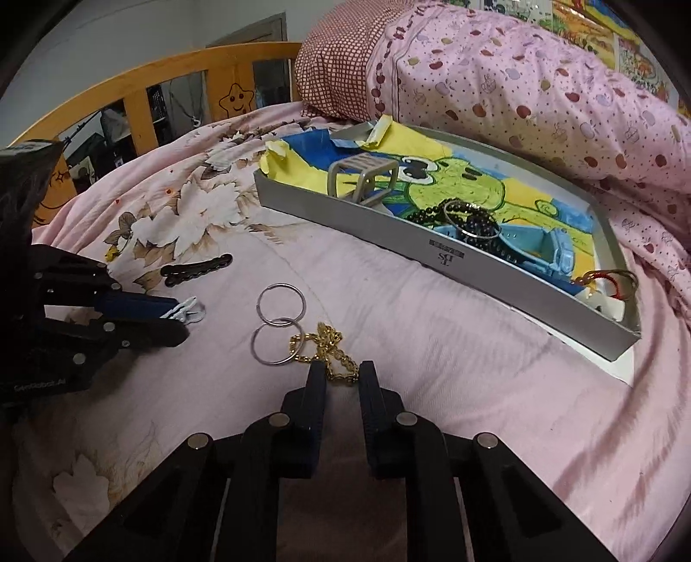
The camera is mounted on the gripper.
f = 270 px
Tell me the distance from the viewpoint to the point at (x=440, y=176).
0.271 m
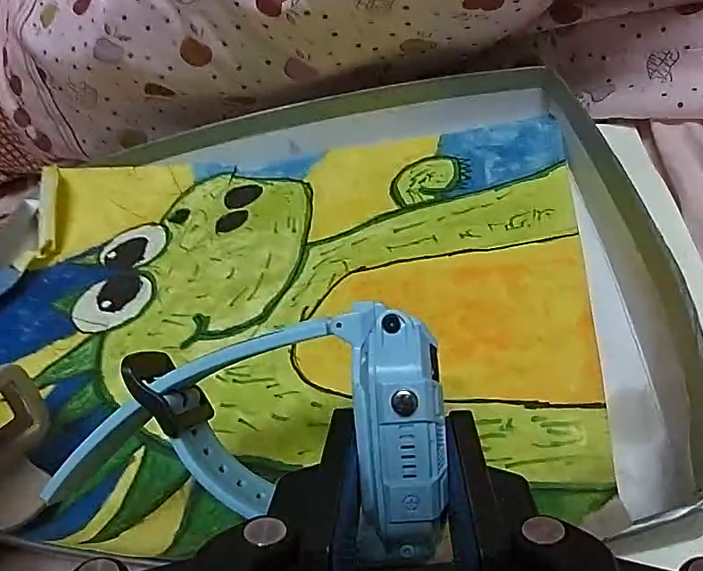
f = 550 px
Tell me the distance from the viewpoint to the point at (x=4, y=455).
0.171 m
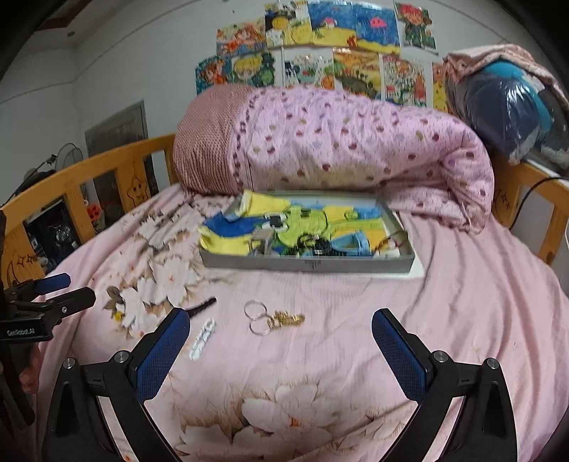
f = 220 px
Tell me the distance from the viewpoint to the point at (x=440, y=166).
0.397 m
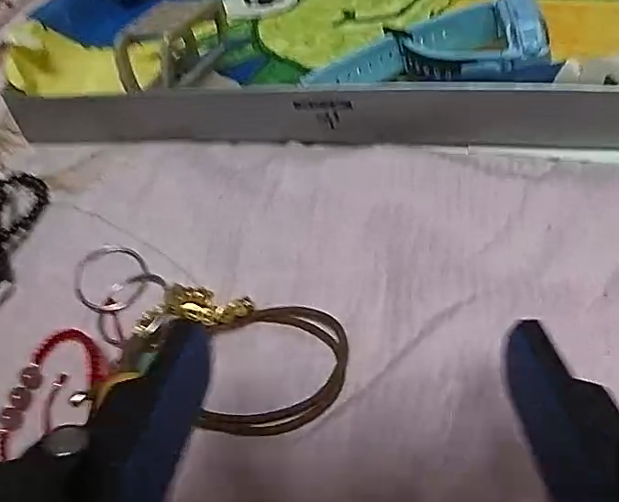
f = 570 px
Tell me the distance from the viewpoint to the point at (x=55, y=357).
0.186 m
